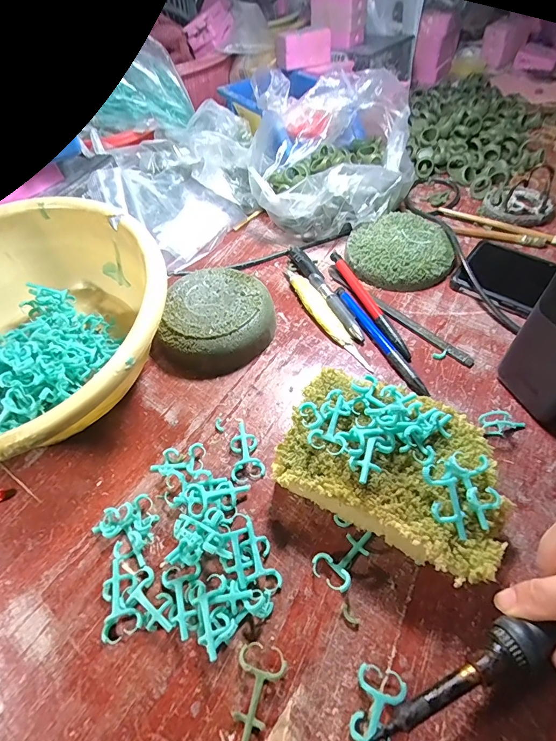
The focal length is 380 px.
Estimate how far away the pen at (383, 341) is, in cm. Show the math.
Opposite edges: (337, 288), (424, 395)
True size across the line of sight ≈ 12.1 cm
Apparent size = √((424 - 337)² + (395 - 288)²) = 138 px
Distance = focal length × true size / apparent size = 380 × 12.1 / 138 = 33.3 cm
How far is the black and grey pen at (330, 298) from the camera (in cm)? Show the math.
Opposite edges: (289, 248), (364, 340)
True size across the line of sight ≈ 11.5 cm
Apparent size = √((364 - 289)² + (340 - 248)²) = 119 px
Distance = focal length × true size / apparent size = 380 × 11.5 / 119 = 36.7 cm
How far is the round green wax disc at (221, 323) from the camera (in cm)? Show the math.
Opposite edges: (158, 327), (276, 326)
True size across the line of sight ≈ 10.5 cm
Apparent size = √((276 - 158)² + (327 - 326)²) = 118 px
Distance = focal length × true size / apparent size = 380 × 10.5 / 118 = 33.8 cm
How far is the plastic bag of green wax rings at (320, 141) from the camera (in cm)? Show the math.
Opposite edges: (331, 72), (330, 236)
True size across the line of sight ≈ 18.9 cm
Apparent size = √((331 - 330)² + (236 - 72)²) = 164 px
Distance = focal length × true size / apparent size = 380 × 18.9 / 164 = 43.8 cm
